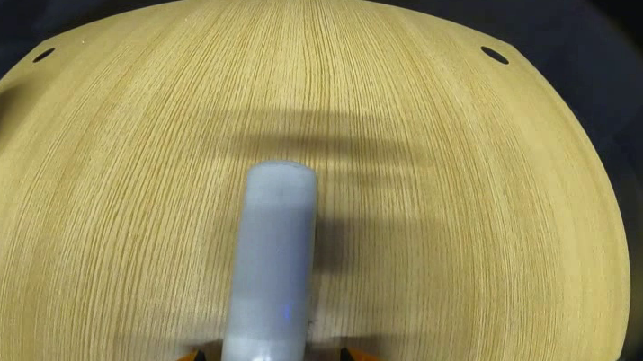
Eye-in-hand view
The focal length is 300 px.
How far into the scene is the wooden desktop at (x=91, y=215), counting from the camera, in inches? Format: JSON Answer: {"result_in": 5.9}
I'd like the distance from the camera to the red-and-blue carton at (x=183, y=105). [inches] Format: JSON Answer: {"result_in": null}
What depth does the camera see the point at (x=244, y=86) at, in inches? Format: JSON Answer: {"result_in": 8.9}
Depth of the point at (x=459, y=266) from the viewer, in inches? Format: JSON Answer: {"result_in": 6.7}
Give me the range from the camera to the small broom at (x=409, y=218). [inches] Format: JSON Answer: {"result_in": null}
